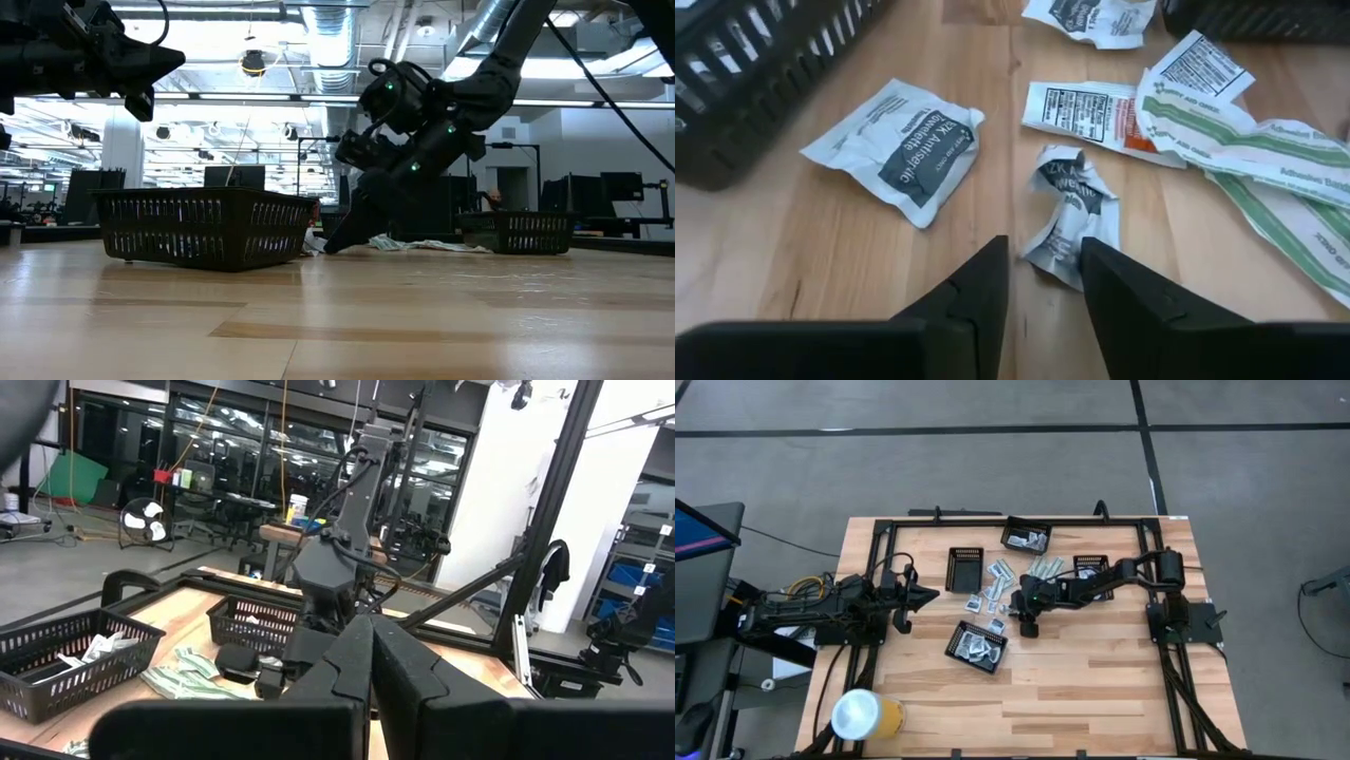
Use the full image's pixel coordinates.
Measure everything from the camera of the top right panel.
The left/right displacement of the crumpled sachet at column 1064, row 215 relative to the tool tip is 0.005 m right.
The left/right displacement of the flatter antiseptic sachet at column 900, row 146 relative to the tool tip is 0.051 m left.
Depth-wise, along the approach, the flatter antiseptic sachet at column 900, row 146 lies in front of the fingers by 0.022 m.
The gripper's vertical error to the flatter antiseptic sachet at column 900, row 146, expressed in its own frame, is 0.028 m up.
